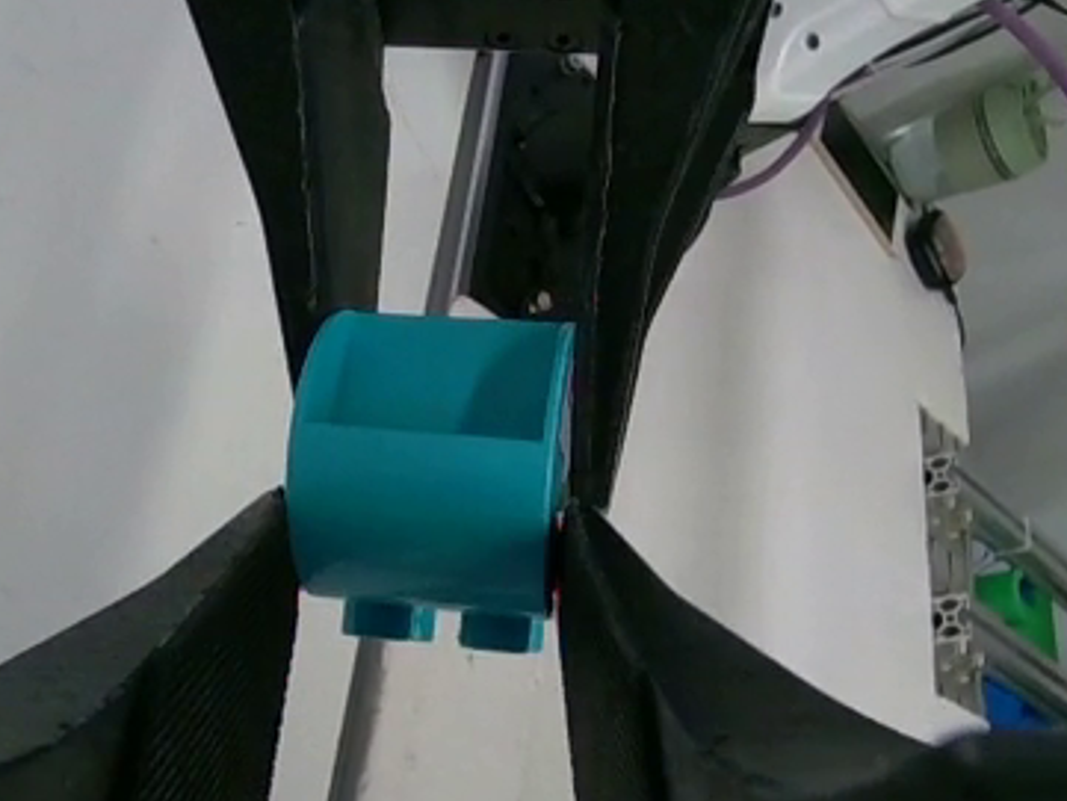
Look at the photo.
The teal lego near (430, 418) width?
roughly 0.032 m
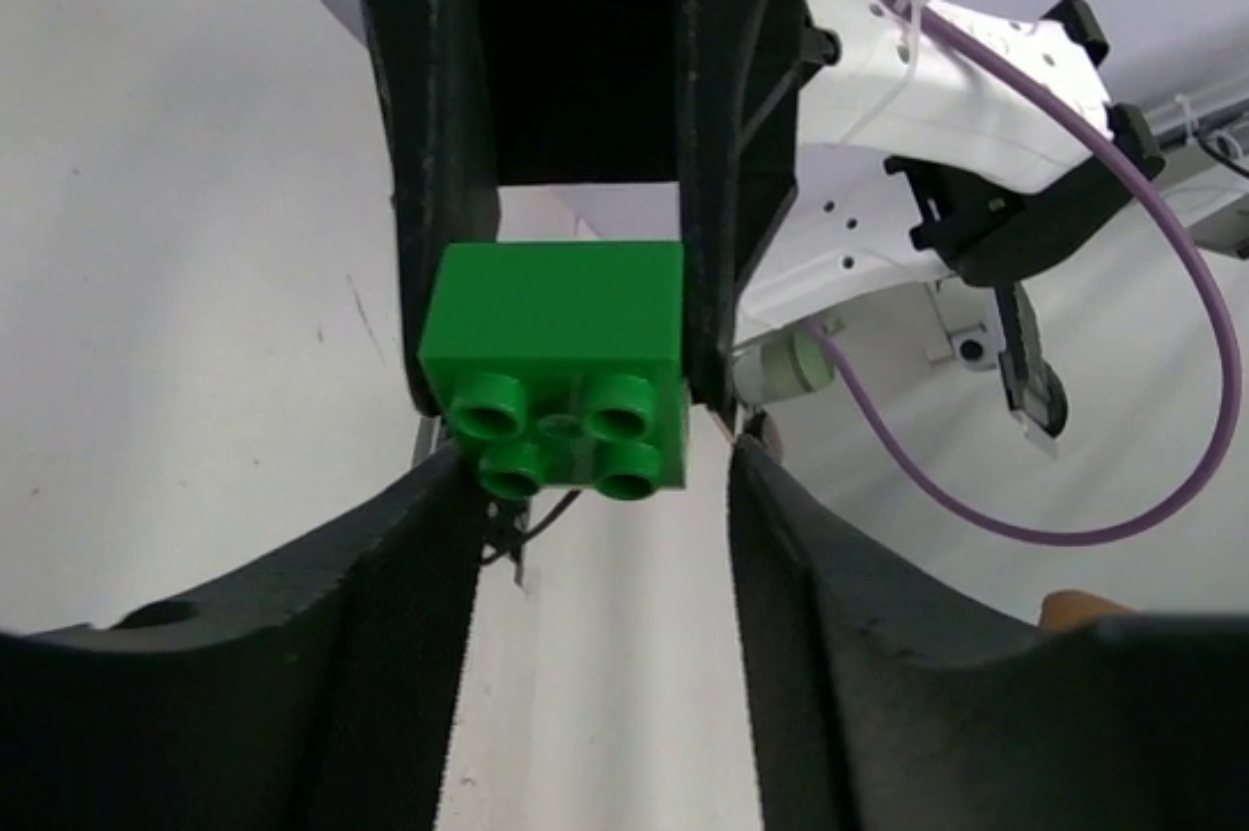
The small green brick near (554, 338) width?
roughly 0.031 m
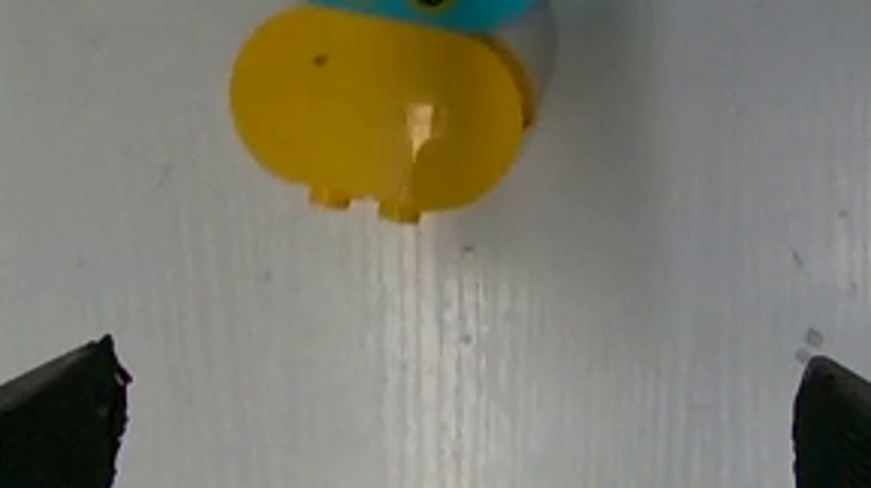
The yellow rounded plastic brick near (402, 115) width?
roughly 0.039 m
